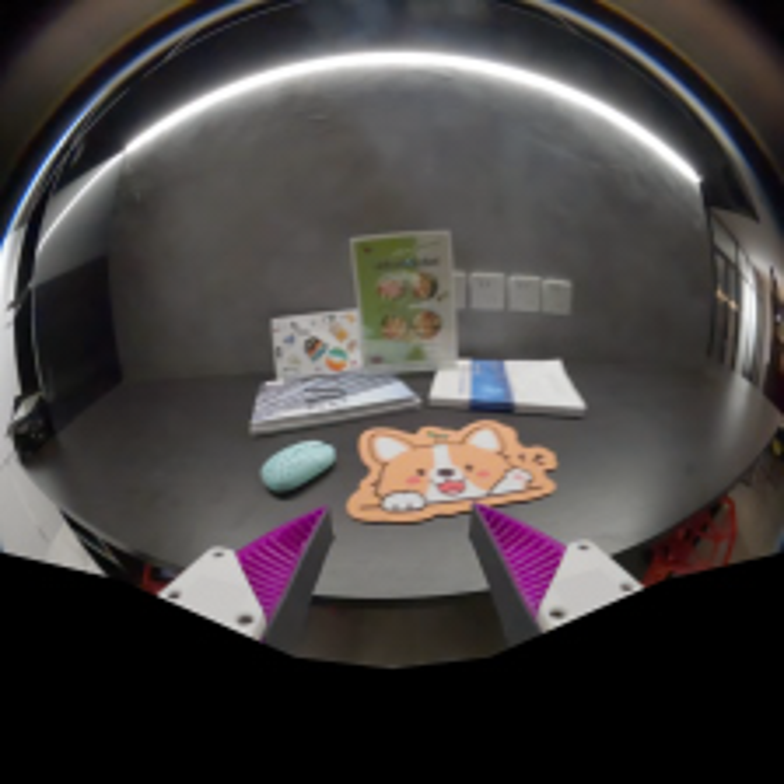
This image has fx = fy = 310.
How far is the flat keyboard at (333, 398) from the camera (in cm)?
60.0
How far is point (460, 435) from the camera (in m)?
0.454
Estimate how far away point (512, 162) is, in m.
0.564
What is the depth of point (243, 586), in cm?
7.4
